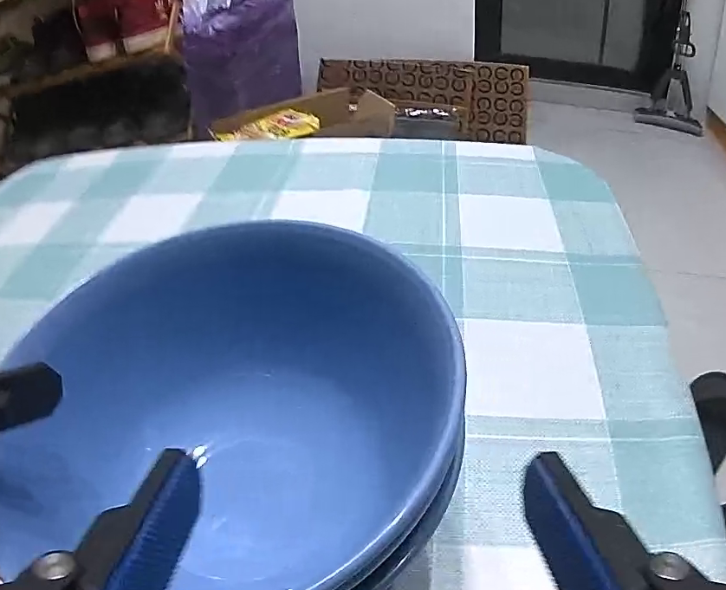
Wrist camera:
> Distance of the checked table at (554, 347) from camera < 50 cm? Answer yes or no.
Yes.
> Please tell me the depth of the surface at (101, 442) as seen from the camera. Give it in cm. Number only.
19.8
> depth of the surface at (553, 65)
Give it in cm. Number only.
174.1
